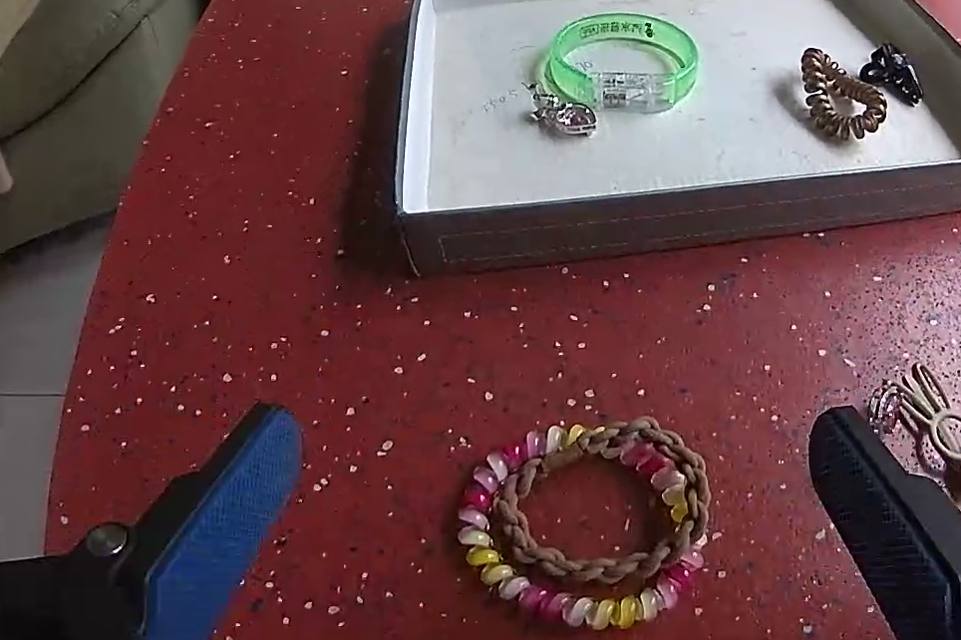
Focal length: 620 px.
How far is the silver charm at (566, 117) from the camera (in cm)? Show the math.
Physical size ≈ 3.1 cm
Opposite edges: (534, 103), (593, 129)
Apparent size = √((593 − 534)² + (129 − 103)²) = 64 px
Depth = focal length × physical size / apparent size = 620 × 3.1 / 64 = 30.0 cm
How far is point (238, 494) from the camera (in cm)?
8.3
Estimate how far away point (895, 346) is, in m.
0.203
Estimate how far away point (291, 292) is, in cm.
23.0
